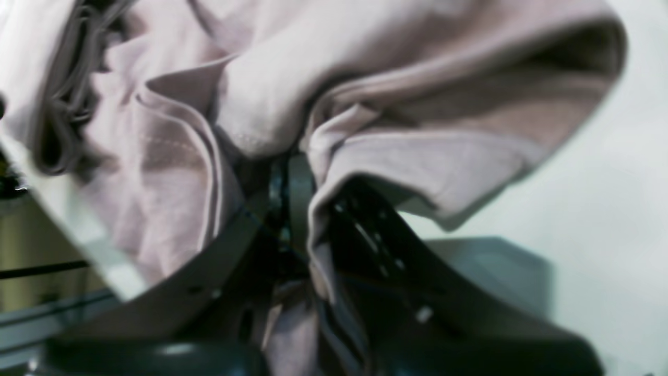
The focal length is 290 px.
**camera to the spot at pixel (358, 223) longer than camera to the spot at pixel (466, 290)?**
yes

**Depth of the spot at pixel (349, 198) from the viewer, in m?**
That's 0.086 meters.

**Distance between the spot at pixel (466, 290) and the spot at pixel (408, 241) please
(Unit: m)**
That's roughly 0.018 meters.

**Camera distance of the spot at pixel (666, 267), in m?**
It's 0.068 meters away.

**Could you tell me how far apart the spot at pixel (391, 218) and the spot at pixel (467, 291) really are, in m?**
Looks like 0.028 meters.

